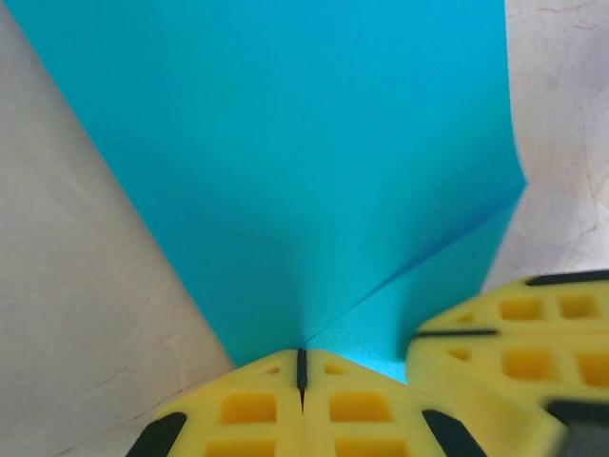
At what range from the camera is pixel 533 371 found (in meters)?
0.08

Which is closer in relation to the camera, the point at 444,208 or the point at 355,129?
the point at 355,129

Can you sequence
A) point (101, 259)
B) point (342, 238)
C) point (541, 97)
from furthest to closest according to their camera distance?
point (541, 97) → point (342, 238) → point (101, 259)

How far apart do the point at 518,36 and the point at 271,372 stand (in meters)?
0.10

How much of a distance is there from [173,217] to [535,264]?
0.433 ft

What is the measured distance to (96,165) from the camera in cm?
5.9

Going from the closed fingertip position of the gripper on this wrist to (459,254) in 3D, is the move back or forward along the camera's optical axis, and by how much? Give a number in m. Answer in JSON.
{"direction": "forward", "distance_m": 0.020}

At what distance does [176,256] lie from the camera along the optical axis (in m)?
0.07

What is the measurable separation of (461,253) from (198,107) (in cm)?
8.7

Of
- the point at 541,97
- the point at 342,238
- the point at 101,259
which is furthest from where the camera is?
the point at 541,97

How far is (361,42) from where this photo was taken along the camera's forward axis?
0.07 m

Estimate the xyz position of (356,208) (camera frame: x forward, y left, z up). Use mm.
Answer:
(88, -13, 5)

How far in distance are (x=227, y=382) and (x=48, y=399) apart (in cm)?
3.2

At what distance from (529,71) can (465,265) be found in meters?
0.06

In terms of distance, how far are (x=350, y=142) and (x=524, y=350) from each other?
2.42 inches

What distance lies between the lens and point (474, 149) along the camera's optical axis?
0.334ft

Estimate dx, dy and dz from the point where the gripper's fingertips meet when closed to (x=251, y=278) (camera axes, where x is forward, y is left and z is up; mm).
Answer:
(-13, 11, 25)

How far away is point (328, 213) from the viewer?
8.4 cm

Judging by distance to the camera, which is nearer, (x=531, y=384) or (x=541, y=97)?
(x=531, y=384)

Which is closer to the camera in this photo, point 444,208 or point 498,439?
point 498,439

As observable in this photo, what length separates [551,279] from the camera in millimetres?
104

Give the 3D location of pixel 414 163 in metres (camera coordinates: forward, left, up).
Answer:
(0.093, -0.029, 0.016)

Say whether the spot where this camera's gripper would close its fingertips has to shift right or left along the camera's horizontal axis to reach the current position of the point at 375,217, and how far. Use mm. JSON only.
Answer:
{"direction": "right", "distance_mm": 18}

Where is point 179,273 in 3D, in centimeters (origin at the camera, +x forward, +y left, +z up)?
(7.2, 2.3, -0.8)

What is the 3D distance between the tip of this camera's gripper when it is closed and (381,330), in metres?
0.03

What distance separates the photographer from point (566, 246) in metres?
0.14

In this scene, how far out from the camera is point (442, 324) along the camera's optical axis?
0.10 m
